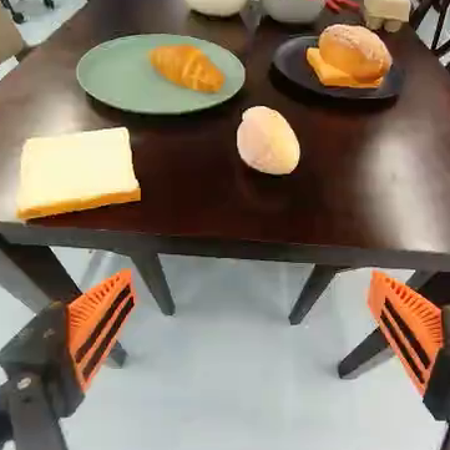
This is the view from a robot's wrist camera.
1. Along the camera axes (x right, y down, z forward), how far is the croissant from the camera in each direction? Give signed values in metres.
[-0.106, -0.233, 0.443]
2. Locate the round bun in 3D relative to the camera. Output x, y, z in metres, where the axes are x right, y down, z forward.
[0.162, -0.272, 0.471]
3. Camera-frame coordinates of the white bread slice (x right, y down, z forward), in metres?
[-0.187, -0.050, 0.308]
